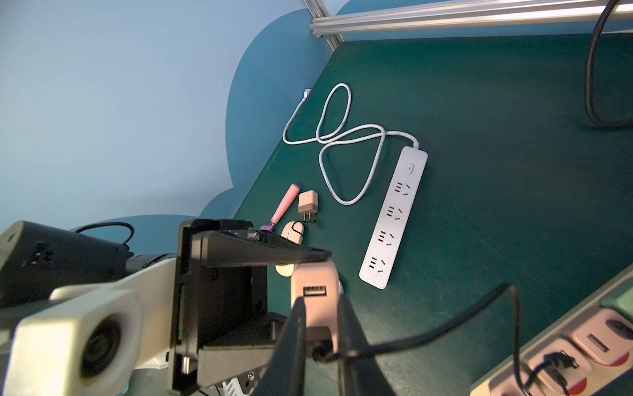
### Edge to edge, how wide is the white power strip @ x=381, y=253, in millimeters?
The true width of the white power strip @ x=381, y=253 is 44 millimeters.

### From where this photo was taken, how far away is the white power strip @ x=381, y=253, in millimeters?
The camera is separated from the white power strip @ x=381, y=253 by 367 millimeters.

